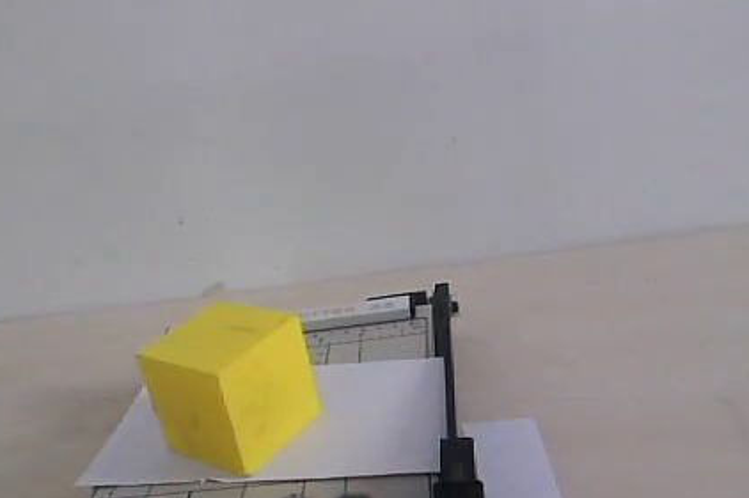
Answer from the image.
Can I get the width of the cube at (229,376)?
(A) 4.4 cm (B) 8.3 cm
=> (B)
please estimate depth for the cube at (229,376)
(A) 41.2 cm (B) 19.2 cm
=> (A)
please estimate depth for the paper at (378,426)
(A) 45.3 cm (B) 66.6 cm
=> (A)
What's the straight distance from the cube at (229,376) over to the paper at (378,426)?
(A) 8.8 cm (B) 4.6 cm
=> (A)
